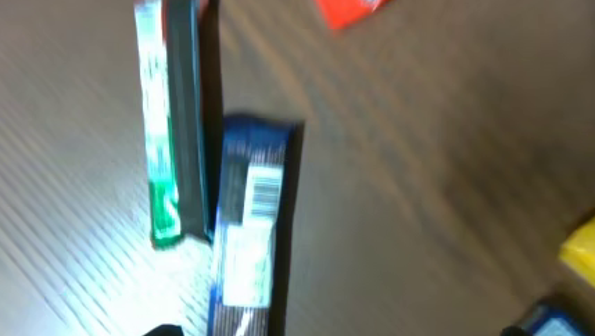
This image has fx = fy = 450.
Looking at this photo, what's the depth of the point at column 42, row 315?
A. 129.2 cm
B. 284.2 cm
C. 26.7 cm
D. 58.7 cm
C
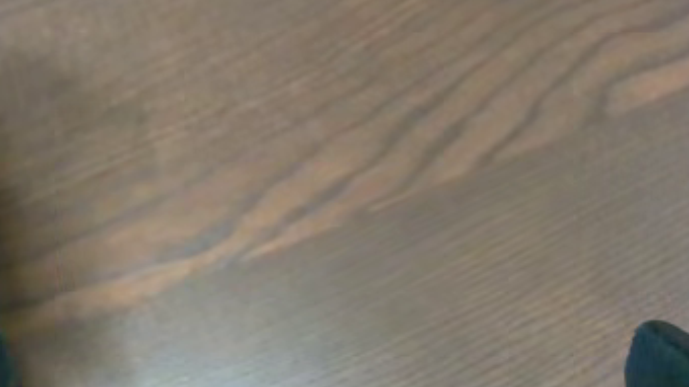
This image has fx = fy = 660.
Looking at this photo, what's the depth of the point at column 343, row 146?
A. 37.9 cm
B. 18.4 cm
A
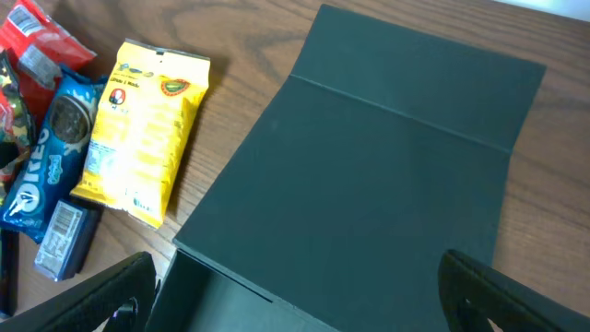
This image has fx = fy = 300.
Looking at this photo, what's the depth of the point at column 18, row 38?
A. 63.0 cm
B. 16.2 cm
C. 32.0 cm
C
